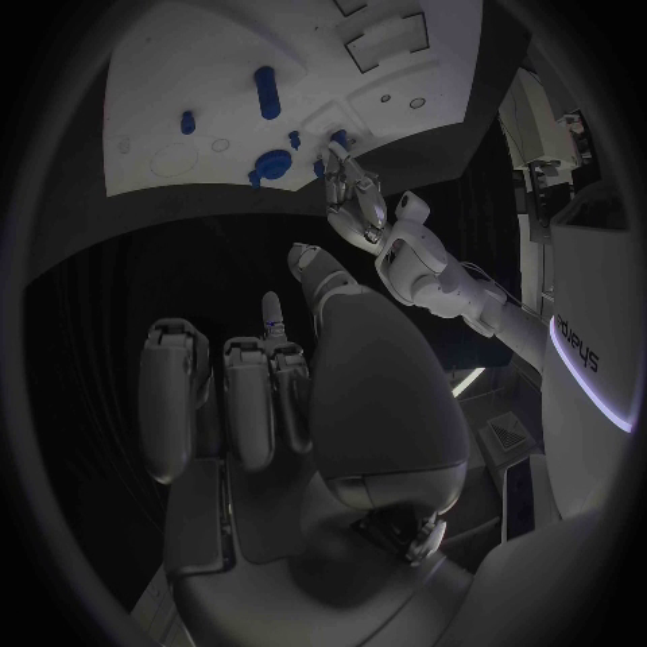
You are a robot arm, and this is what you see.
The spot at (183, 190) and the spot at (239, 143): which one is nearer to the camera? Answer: spot at (239, 143)
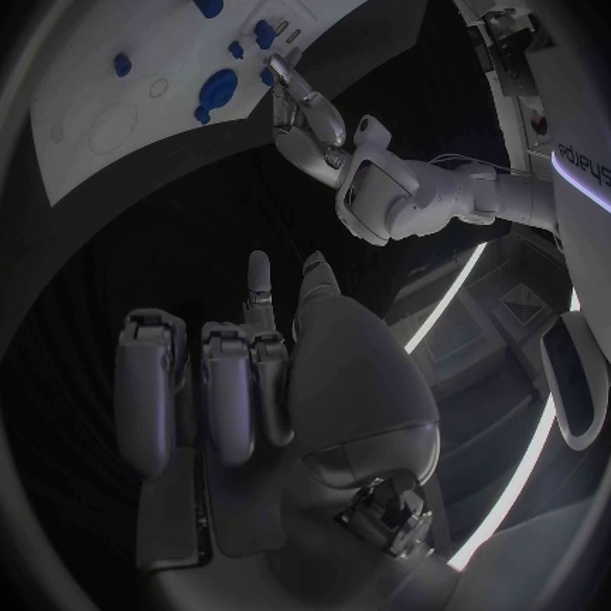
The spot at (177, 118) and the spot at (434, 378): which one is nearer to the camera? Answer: spot at (177, 118)
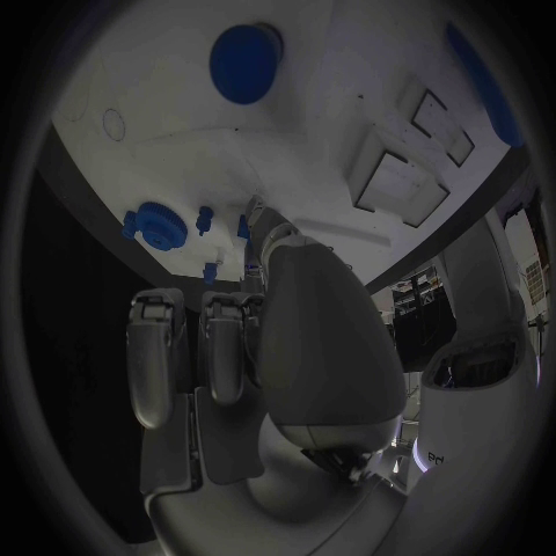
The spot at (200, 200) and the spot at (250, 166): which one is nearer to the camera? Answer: spot at (250, 166)
